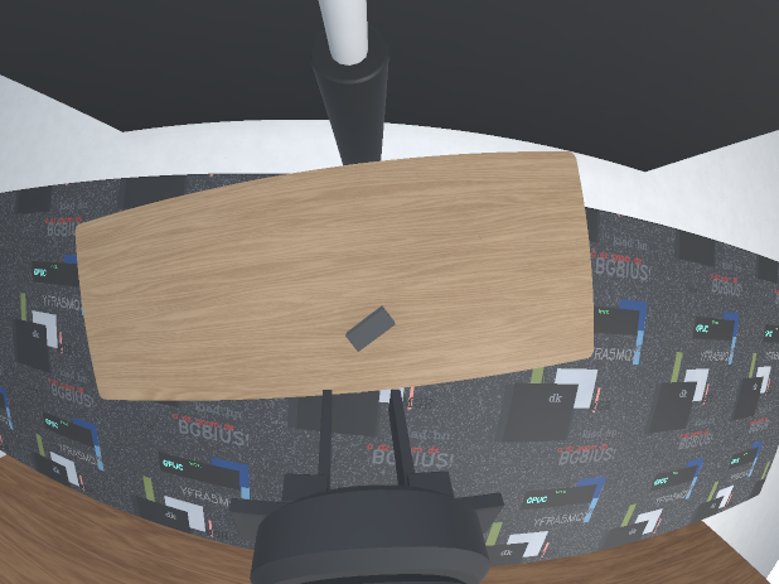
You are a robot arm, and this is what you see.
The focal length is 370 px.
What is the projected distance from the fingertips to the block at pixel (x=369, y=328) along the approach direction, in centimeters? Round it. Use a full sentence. Along where the gripper points, the separation between its tips and the block at pixel (x=369, y=328) is 19cm.
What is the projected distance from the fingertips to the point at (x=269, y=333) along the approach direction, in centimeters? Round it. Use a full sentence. Along where the gripper points, the separation between its tips and the point at (x=269, y=333) is 22cm.
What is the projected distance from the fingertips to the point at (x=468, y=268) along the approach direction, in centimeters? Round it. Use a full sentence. Along where the gripper points, the separation between its tips and the point at (x=468, y=268) is 23cm.
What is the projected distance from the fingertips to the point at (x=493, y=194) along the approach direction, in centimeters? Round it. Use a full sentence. Along where the gripper points, the separation between its tips and the point at (x=493, y=194) is 26cm.
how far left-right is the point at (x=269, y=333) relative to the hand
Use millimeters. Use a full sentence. Measured left/right from the fingertips, the point at (x=269, y=333) sits 88mm to the left.
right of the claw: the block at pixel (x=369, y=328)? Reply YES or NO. YES
